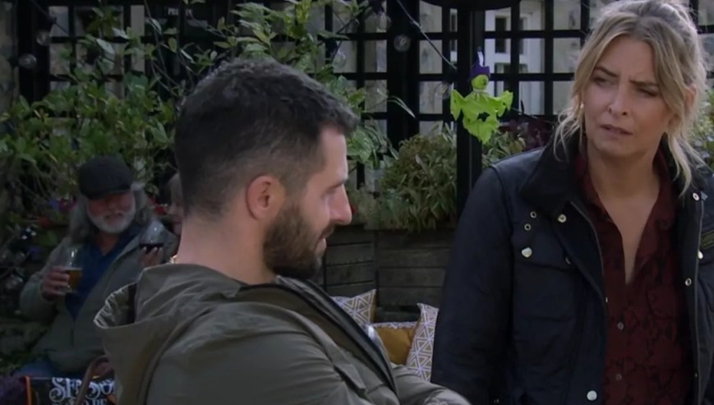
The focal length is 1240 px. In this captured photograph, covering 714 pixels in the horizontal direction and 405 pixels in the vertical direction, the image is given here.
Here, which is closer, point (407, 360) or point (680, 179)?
point (680, 179)

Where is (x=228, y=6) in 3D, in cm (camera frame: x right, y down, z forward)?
(-58, -89, 560)

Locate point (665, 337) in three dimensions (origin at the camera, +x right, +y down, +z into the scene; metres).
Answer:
(0.59, 0.26, 2.36)

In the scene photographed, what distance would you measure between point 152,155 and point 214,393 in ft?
13.7

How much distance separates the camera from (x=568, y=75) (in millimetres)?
5399

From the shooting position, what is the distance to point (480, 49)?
4.14 metres

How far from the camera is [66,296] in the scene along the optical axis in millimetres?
4971

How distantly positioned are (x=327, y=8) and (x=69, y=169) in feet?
4.40

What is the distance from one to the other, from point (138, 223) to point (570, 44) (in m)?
5.33

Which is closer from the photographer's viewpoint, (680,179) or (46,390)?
(680,179)

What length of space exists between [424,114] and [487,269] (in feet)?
10.6

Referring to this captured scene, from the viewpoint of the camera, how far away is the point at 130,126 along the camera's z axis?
533 centimetres

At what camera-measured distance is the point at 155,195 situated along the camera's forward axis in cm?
551

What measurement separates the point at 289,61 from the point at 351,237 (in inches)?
30.9

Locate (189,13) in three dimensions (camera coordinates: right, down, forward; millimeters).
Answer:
(-755, -851, 5590)

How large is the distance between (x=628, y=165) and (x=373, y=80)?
3272mm

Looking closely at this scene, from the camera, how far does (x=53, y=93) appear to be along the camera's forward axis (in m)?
5.55

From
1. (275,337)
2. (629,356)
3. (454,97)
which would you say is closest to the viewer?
(275,337)

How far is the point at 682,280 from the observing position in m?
2.38

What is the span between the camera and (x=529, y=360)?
2.33 meters

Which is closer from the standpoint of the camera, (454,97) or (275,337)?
(275,337)

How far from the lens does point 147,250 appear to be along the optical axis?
15.6 feet

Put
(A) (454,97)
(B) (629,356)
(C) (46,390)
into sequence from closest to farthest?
(B) (629,356) → (A) (454,97) → (C) (46,390)
